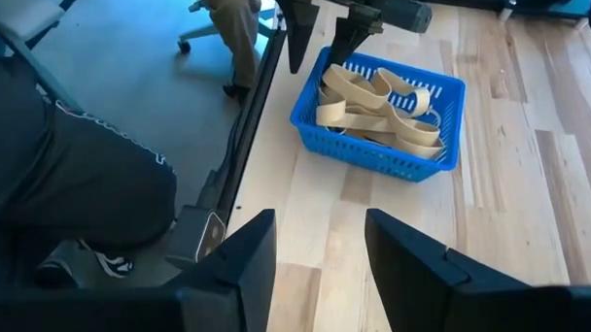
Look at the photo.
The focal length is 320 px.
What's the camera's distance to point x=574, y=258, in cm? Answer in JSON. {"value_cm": 28.8}
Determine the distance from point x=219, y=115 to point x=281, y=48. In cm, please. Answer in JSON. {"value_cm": 96.9}
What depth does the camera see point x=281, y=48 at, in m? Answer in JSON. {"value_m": 0.426}
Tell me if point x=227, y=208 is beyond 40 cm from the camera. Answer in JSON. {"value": false}
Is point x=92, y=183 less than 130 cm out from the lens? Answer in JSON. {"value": true}
